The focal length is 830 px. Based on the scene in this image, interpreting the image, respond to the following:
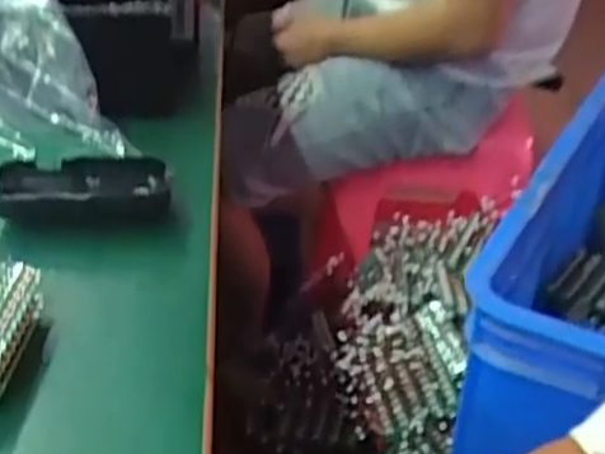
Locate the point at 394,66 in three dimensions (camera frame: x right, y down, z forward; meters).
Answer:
(0.134, -0.234, 1.222)

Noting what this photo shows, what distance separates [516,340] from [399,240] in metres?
0.473

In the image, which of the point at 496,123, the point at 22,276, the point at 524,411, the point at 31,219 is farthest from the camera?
the point at 496,123

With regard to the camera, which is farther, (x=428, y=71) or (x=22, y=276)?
(x=428, y=71)

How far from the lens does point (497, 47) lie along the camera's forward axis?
1180mm

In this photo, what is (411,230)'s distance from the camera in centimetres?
97.6

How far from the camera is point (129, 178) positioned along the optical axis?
550mm

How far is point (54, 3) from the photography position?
60.8 cm

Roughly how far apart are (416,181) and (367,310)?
18.76 inches

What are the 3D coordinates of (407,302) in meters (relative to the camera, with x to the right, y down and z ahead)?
(0.110, 0.079, 0.881)

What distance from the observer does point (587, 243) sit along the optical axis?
897 mm

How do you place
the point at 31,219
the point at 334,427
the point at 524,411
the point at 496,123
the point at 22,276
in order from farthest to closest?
the point at 496,123, the point at 334,427, the point at 524,411, the point at 31,219, the point at 22,276

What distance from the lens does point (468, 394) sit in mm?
591

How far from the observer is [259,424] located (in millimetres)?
846

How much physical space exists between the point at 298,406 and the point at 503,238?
33.6 centimetres

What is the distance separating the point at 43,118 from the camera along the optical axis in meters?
0.594

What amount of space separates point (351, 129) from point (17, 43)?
0.690 metres

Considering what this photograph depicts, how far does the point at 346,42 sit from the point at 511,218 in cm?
81.0

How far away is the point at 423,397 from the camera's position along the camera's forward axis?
2.606 feet

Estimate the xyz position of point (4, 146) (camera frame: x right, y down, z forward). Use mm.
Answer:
(-203, -55, 555)

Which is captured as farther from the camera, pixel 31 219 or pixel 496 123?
pixel 496 123

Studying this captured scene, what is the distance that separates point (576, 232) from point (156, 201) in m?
0.505

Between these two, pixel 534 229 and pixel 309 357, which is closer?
pixel 534 229
